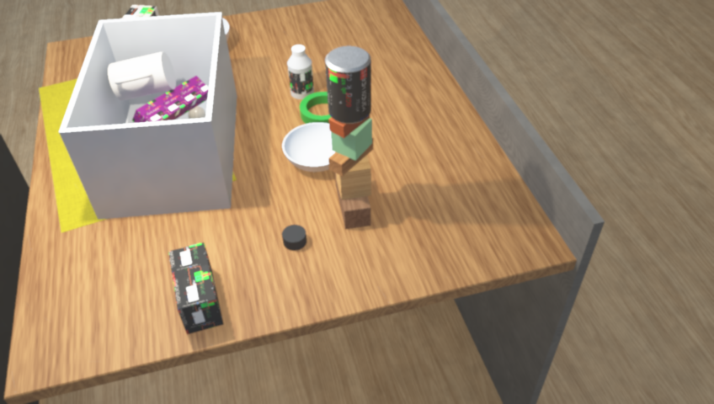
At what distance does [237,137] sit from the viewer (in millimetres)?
1434

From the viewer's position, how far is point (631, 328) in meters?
1.881

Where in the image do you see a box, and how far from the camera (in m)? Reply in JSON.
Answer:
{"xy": [194, 289], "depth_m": 1.049}

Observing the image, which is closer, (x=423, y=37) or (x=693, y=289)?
(x=423, y=37)

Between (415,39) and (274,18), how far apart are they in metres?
0.404

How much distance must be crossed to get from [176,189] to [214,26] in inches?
15.75

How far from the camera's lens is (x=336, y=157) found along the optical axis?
1152 millimetres

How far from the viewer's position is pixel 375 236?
1219 millimetres

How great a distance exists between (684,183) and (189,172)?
185.5cm

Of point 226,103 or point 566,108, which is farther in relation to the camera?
point 566,108

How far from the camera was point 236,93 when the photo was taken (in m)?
1.531

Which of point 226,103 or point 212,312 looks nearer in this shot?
point 212,312

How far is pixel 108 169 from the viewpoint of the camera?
1.176 m

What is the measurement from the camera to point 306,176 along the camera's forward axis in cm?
134.0

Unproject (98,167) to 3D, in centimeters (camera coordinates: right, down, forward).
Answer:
(-47.1, -6.2, 117.1)

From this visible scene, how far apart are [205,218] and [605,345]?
1.230 meters

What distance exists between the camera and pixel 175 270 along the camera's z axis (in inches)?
42.39

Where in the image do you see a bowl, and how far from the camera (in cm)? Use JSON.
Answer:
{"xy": [309, 146], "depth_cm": 139.7}

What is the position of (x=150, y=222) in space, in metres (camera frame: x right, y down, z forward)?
(-0.405, 0.040, 1.255)
